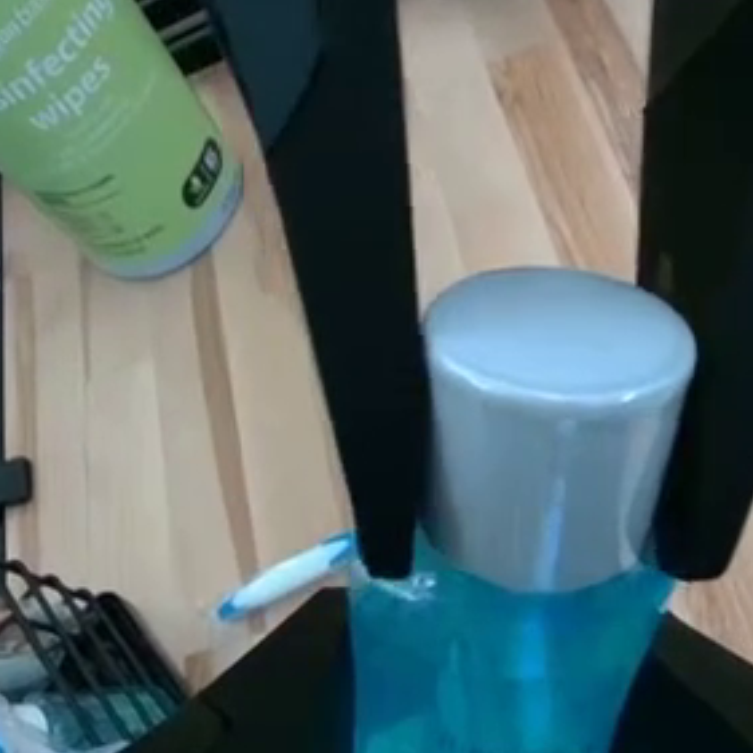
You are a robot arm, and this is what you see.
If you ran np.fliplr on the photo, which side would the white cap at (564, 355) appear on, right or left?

Left.

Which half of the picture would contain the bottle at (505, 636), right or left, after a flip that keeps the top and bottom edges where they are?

Left.

